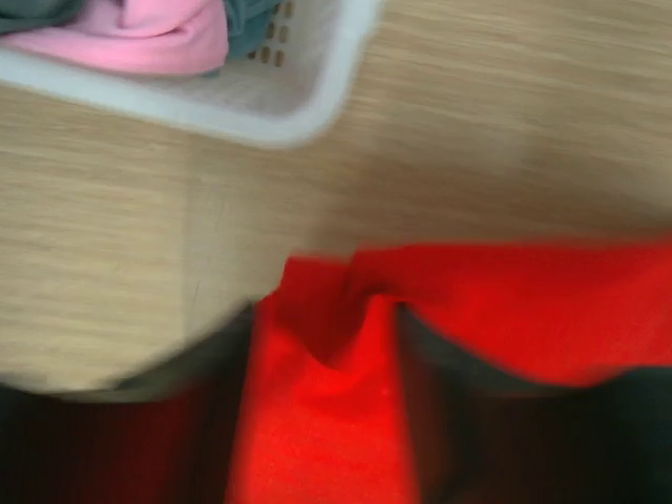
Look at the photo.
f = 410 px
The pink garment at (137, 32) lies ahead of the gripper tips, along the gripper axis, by 12.2 centimetres.
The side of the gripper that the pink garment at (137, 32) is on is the left.
